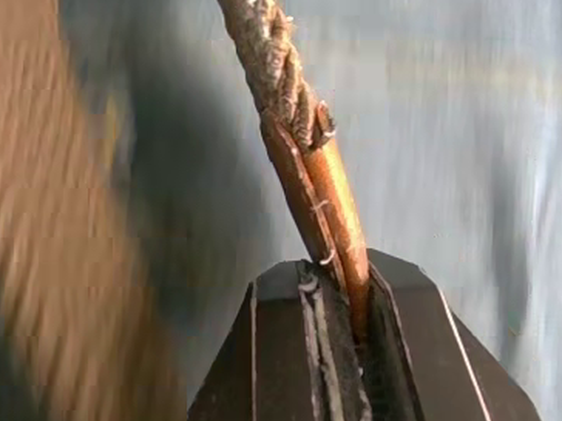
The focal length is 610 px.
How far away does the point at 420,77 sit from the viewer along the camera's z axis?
17.7 centimetres

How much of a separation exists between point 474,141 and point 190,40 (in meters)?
0.094

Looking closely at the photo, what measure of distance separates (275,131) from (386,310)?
29mm

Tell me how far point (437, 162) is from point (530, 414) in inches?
4.62

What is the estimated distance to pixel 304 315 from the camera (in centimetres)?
7.3

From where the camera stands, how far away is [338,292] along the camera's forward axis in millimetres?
79

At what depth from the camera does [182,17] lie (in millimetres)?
134

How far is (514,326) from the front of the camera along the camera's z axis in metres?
0.173

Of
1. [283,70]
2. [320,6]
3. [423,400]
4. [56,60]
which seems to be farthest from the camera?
[320,6]

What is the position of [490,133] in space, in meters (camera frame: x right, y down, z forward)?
(0.064, -0.024, 0.188)

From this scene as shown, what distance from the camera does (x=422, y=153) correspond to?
17.0 cm

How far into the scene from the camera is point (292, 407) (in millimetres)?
60

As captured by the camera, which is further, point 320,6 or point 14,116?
point 320,6

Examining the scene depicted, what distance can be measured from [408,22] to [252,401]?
145 mm

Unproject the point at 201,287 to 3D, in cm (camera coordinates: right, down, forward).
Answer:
(-1.5, 1.5, 11.7)

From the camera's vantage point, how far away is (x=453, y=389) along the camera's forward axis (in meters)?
0.062

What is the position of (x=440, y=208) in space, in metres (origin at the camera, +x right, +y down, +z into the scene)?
(0.044, 0.000, 0.169)

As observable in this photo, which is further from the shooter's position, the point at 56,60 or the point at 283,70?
the point at 56,60

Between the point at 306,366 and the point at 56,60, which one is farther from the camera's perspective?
the point at 56,60

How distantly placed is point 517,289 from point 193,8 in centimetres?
11.9

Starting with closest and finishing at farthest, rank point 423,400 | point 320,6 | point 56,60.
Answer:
point 423,400 → point 56,60 → point 320,6

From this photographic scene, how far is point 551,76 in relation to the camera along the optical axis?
0.214 metres

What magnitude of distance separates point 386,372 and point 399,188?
99mm
